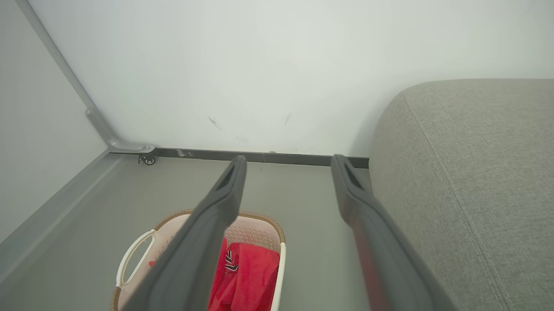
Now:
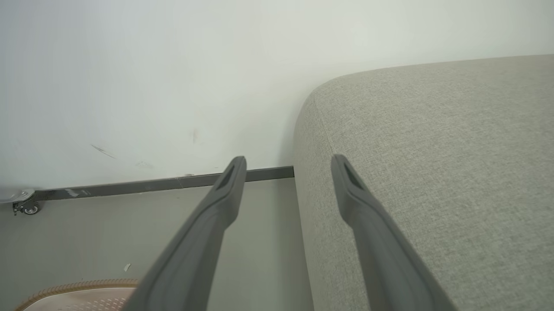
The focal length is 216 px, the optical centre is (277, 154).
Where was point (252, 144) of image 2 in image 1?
[333, 132]
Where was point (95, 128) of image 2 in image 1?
[215, 104]
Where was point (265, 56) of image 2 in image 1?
[364, 60]
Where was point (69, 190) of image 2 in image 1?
[179, 150]
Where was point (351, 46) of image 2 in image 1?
[441, 57]
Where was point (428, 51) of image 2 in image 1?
[513, 67]
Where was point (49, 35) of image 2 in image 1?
[206, 32]
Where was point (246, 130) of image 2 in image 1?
[331, 120]
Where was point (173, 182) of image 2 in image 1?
[258, 156]
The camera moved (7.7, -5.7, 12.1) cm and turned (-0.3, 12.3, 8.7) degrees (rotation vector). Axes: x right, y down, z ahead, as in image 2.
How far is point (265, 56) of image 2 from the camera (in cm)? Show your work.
Same point in image 1: (364, 60)
Lens distortion: small
With the camera's turn undone = (364, 60) rotated by (0.3, -12.3, -8.7) degrees = (300, 56)
Disparity in x = 300 - 265 = 35 px
Pixels from centre = 300 - 277 = 23 px
Depth = (focal length * move right - pixels from centre * move ahead) / disparity = (216 * 7.7 - 23 * 12.1) / 35 = (1663.2 - 278.3) / 35 = 1384.9 / 35 = 39.6 cm
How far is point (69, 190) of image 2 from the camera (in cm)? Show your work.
Same point in image 1: (179, 150)
Lens distortion: too large to triangulate
Depth by eye ≈ 65.2 cm
